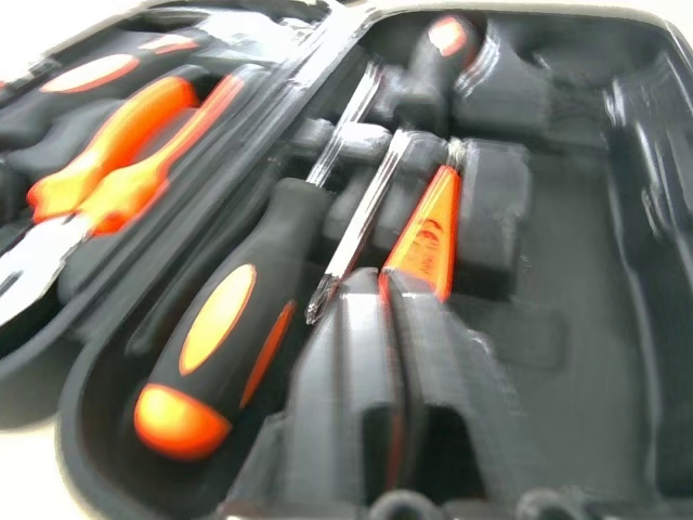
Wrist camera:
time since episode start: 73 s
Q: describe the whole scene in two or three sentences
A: An open black molded case holds hand tools with orange and black handles, including a screwdriver near the middle and an orange-handled tool with metal jaws on the left. Dark gripper fingers reach in from the bottom, with their tips at a tapered orange piece. The right part of the case looks mostly empty, and the image is somewhat blurry and overexposed at the edges.
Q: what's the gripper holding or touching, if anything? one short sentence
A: Its fingertips are at a tapered orange piece, but I can't tell for sure whether it's gripped.
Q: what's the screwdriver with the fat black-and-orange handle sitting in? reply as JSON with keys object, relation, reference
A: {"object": "screwdriver", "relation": "in", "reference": "black molded case"}
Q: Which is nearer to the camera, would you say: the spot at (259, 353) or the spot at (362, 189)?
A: the spot at (259, 353)
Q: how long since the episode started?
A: 73 s
